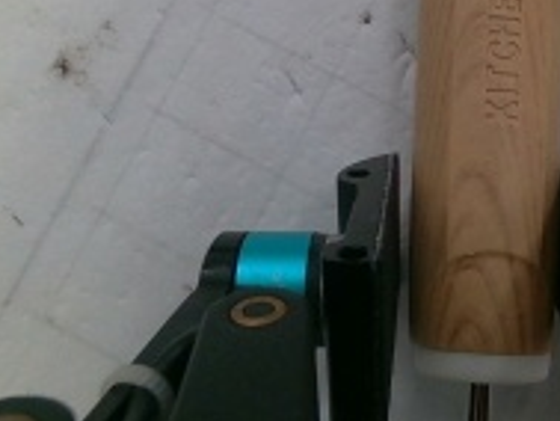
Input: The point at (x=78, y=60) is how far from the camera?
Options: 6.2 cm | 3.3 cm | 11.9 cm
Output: 11.9 cm
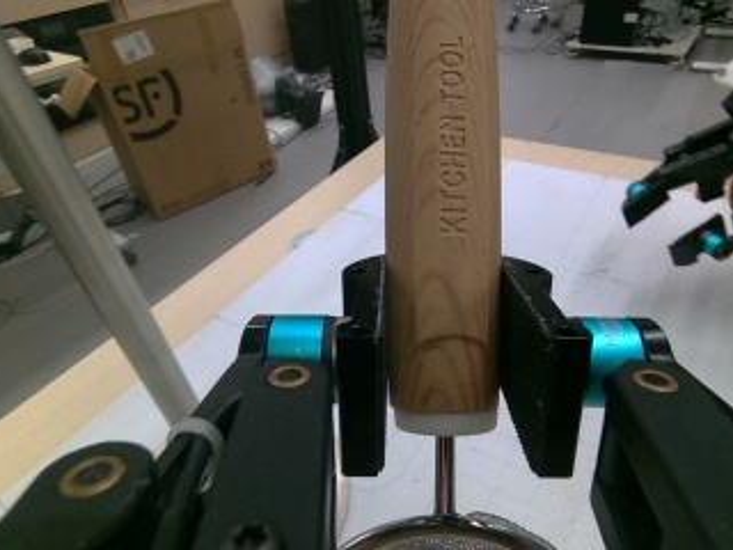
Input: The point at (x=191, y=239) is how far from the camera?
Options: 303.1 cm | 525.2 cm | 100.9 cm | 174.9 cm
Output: 174.9 cm
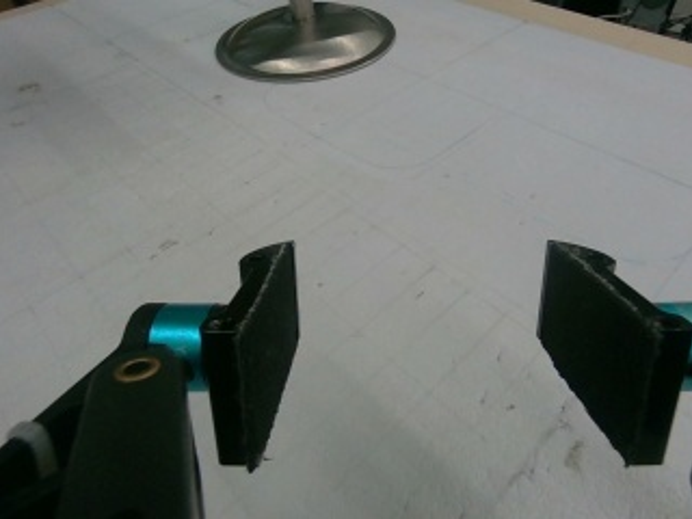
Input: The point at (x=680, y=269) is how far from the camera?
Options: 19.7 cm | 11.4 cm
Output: 19.7 cm
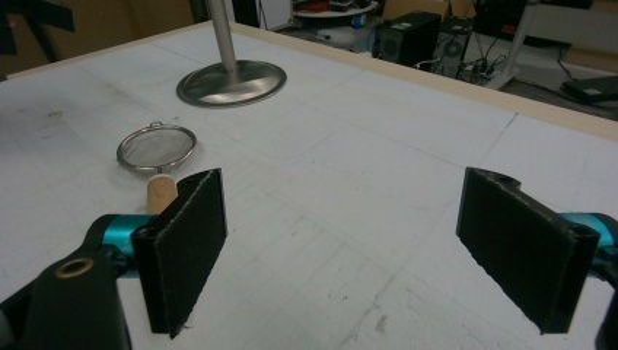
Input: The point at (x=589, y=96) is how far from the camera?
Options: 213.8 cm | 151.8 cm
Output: 151.8 cm
